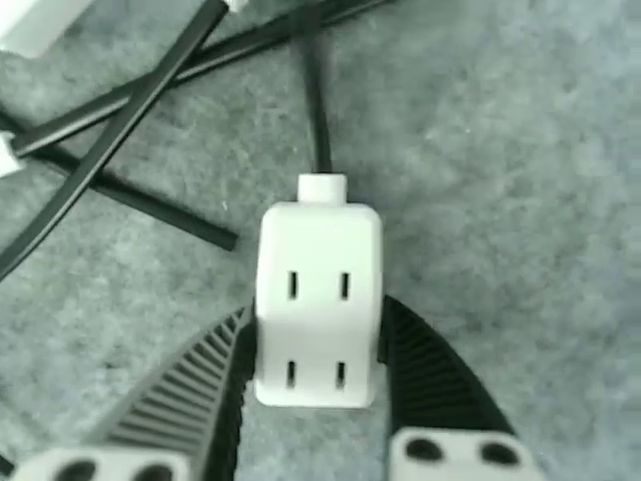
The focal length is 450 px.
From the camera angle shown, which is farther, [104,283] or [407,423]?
[104,283]

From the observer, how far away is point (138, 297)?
0.128m

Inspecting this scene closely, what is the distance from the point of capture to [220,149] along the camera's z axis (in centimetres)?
11.8

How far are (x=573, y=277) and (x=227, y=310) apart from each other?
9.6 cm

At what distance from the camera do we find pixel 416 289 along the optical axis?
126 millimetres

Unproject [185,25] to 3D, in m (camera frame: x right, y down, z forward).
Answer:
(-0.032, -0.052, 0.111)

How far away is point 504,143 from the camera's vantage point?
0.116 metres

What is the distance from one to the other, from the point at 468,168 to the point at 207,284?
0.077m

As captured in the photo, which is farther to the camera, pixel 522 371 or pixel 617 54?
pixel 522 371

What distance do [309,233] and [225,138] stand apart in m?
0.035

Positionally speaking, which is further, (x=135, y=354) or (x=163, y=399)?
(x=135, y=354)

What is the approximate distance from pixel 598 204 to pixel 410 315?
0.059 meters

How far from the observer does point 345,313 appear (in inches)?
4.19

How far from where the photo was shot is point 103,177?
11.9cm

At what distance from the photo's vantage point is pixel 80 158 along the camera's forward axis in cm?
11.9

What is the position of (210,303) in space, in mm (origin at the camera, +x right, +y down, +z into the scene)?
(-30, 18, 128)

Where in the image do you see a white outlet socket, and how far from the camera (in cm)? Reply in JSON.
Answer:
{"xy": [318, 302], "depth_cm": 10.7}

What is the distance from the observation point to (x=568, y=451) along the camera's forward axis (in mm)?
138
